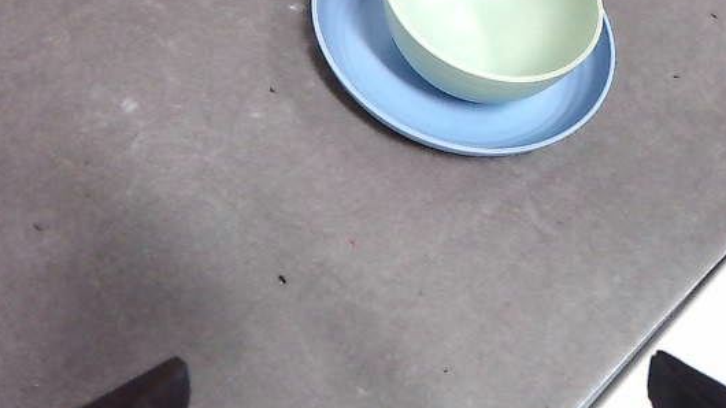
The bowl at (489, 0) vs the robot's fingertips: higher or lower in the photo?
higher

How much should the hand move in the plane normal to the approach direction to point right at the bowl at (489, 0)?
right by 1.8in, up by 2.5in

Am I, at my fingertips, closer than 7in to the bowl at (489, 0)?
no

